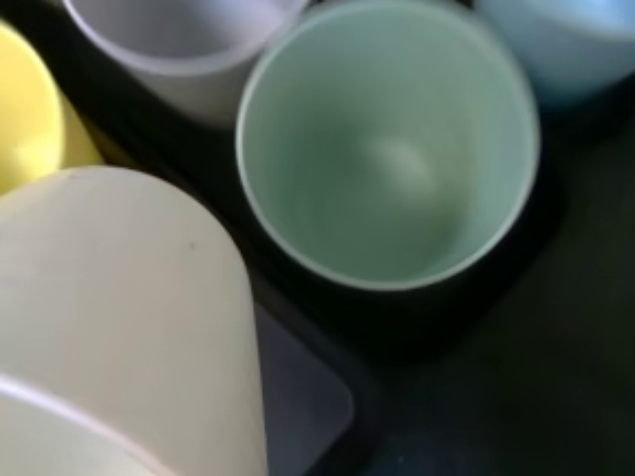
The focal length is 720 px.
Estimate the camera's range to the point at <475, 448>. 10.1 inches.
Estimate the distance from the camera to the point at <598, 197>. 10.6 inches.
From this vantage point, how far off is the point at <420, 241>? 10.1 inches.
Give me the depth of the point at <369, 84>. 8.8 inches.
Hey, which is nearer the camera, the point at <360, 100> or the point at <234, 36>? The point at <360, 100>.
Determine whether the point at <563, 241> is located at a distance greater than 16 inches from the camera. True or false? False.
